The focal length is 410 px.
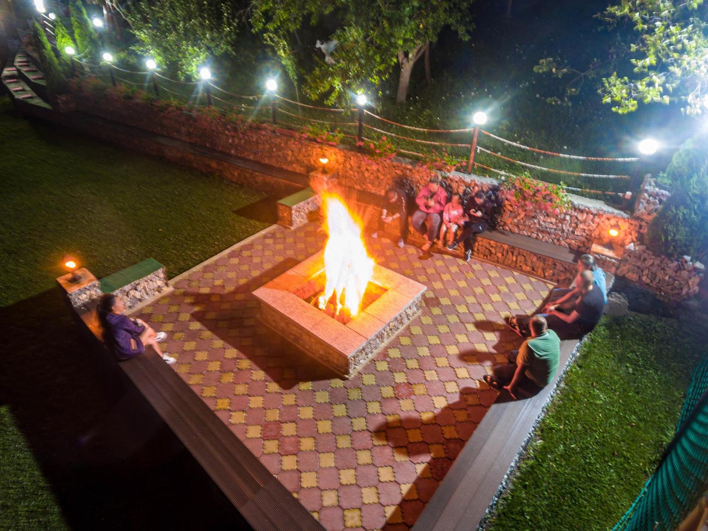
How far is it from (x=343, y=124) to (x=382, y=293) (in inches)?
292

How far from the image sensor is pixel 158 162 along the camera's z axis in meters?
13.9

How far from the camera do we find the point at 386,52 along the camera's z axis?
35.7 ft

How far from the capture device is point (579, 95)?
1282cm

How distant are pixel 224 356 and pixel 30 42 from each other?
88.4 feet

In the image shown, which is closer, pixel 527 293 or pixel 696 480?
pixel 696 480

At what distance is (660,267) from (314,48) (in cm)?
1433

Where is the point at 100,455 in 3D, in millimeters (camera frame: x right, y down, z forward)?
(-3548, 2655, 5719)

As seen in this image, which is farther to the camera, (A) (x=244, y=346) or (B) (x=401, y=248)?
(B) (x=401, y=248)

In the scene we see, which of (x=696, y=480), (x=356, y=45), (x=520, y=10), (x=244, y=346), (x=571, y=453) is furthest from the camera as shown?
(x=520, y=10)

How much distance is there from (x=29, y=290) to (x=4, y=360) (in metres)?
1.94

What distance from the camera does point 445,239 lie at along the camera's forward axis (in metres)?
9.28

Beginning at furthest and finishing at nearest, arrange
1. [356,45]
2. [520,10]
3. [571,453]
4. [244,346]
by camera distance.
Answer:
[520,10] → [356,45] → [244,346] → [571,453]

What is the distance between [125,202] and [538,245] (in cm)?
1085

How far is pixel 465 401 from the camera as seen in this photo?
6312 mm

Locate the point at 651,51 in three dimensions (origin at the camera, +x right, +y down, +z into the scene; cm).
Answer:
(589, -423, 811)

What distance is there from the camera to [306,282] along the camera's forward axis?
7648 millimetres

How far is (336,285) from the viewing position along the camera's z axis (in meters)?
7.50

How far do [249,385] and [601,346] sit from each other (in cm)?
606

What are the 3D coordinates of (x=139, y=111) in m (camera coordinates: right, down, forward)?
(-7.90, -5.67, 15.07)

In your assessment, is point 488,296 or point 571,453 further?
point 488,296

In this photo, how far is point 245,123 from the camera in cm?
1282

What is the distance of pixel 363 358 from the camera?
6.81 m
